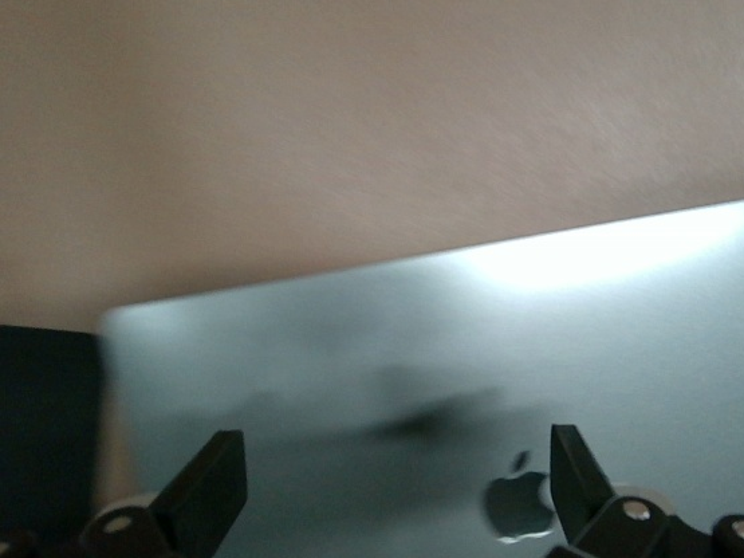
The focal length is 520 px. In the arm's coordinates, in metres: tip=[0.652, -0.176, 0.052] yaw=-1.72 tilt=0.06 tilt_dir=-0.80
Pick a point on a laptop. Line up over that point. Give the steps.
Laptop: at (394, 391)
Where the gripper would land: (404, 385)
Error right in the image ~ -0.004 m
Error up in the image ~ -0.002 m
Image right, in the arm's axes = (cos(yaw), sin(yaw)) = (cos(-1.72), sin(-1.72)) = (-0.149, -0.989)
Image up, in the arm's axes = (-sin(yaw), cos(yaw)) = (0.989, -0.149)
Move = error right * image right + error up * image up = -0.004 * (-0.149, -0.989) + (-0.002) * (0.989, -0.149) = (-0.001, 0.004) m
Target = tip + move = (0.652, -0.176) + (-0.001, 0.004) = (0.651, -0.172) m
Distance to move = sqrt((-0.001)**2 + 0.004**2) = 0.004 m
Lined up already (within 0.02 m)? 0.004 < 0.02, so yes
